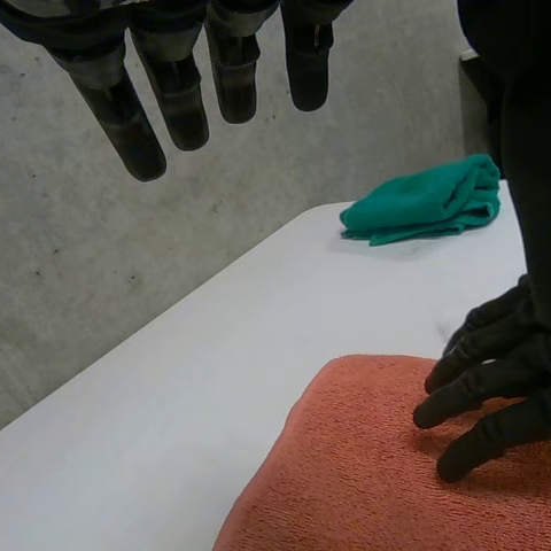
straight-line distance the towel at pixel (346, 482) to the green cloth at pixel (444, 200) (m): 0.424
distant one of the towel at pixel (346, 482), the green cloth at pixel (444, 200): green cloth
